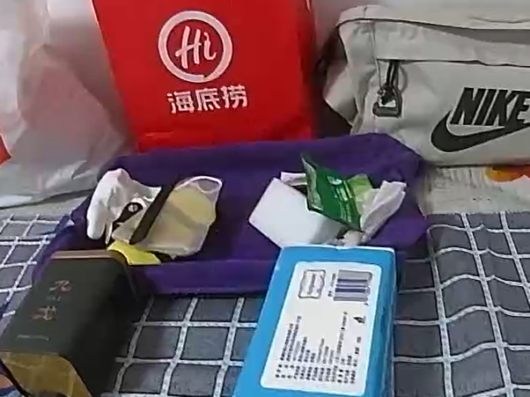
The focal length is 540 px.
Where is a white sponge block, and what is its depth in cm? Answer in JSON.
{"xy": [291, 207], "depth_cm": 48.3}
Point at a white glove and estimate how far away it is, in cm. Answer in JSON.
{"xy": [114, 190], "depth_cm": 54.6}
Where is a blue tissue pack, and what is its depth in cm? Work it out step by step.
Position in the image: (322, 347)
Endpoints: (245, 350), (391, 358)
Apparent size = √((391 - 245)² + (358 - 350)²) = 146 px
Actual size ≈ 9.5 cm
Distance from the camera = focal length × actual size / apparent size = 540 × 9.5 / 146 = 35.1 cm
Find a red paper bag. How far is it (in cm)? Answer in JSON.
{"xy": [203, 40], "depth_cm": 55.2}
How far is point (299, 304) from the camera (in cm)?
37.3
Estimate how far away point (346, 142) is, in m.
0.596
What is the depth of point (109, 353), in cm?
40.8
